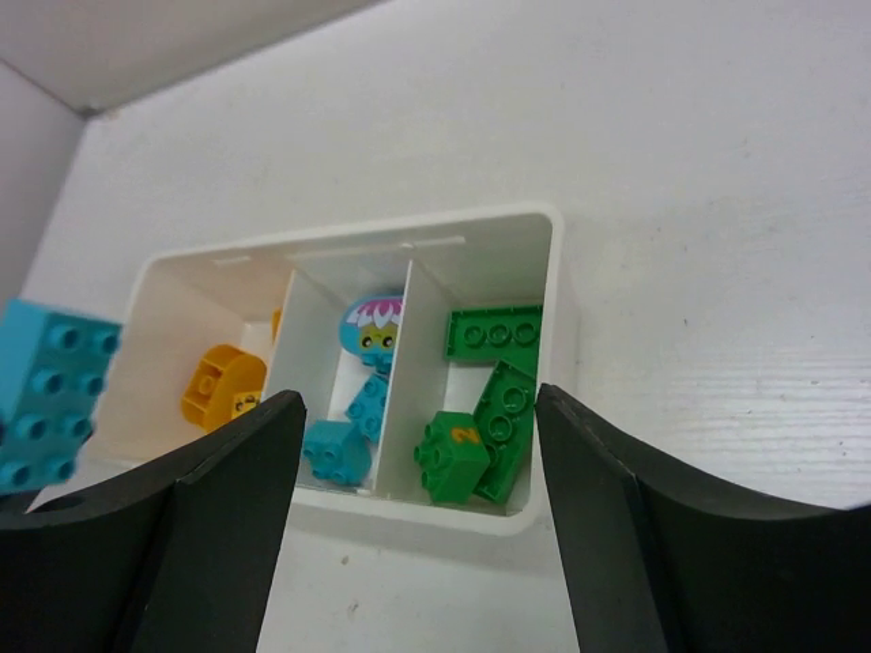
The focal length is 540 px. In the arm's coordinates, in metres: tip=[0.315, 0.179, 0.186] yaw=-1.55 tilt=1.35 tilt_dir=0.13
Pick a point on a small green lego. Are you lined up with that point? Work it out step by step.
Small green lego: at (504, 411)
Spot straight below the gripper: (571, 488)
Error right in the picture ≈ -0.018 m
Error up in the picture ≈ 0.032 m
Picture right, in the arm's axes = (cos(yaw), sin(yaw)) = (cos(-1.55), sin(-1.55)) = (0.021, -1.000)
Picture up, in the arm's axes = (-sin(yaw), cos(yaw)) = (1.000, 0.021)
Move = error right · picture right + error up · picture up = -0.018 · (0.021, -1.000) + 0.032 · (1.000, 0.021) = (0.032, 0.019) m
New position = tip + move = (0.315, 0.179) + (0.032, 0.019) = (0.347, 0.198) m
Length of the move = √(0.032² + 0.019²) = 0.037 m
Lined up (within 0.02 m)? 0.037 ≥ 0.02, so no
